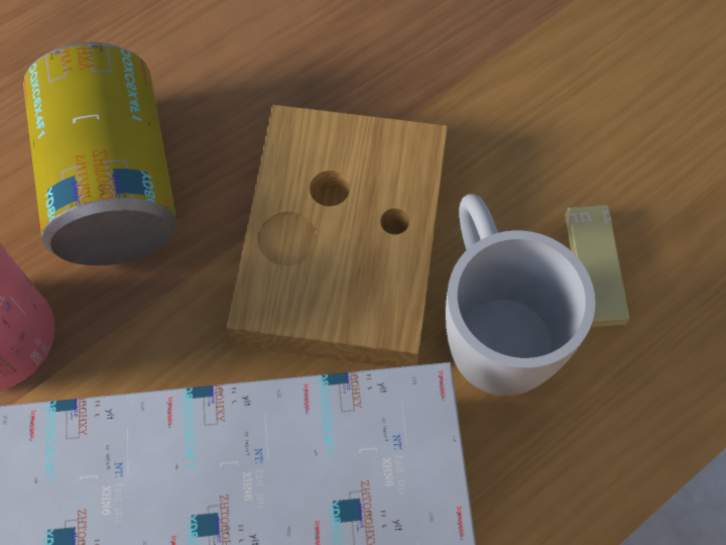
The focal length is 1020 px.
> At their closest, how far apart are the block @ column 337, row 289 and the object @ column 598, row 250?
76mm
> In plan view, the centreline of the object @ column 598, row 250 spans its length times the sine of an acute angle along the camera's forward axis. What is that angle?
86 deg
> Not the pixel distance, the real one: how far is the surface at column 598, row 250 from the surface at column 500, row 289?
64mm
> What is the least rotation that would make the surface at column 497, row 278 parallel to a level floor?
83 deg
